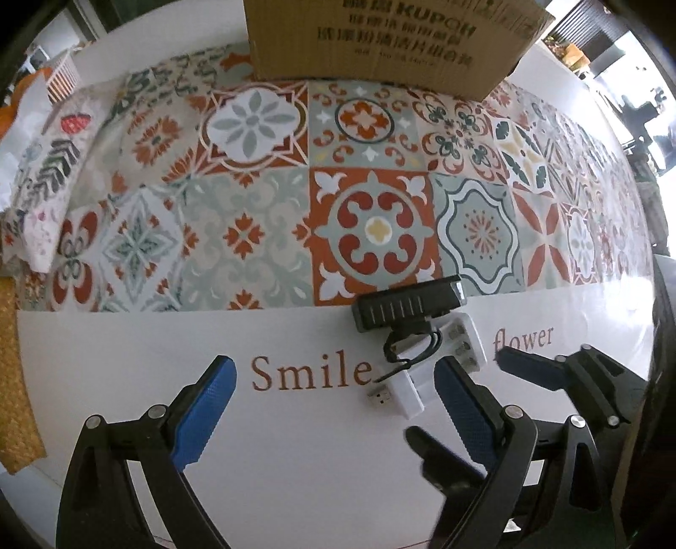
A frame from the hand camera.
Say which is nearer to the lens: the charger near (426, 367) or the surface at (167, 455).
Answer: surface at (167, 455)
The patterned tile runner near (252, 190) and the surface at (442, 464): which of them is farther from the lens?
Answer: patterned tile runner near (252, 190)
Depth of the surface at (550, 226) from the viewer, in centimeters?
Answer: 20.1
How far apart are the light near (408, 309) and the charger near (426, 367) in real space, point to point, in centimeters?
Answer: 5.2
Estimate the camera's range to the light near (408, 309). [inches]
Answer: 5.8
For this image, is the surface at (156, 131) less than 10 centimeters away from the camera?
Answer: no
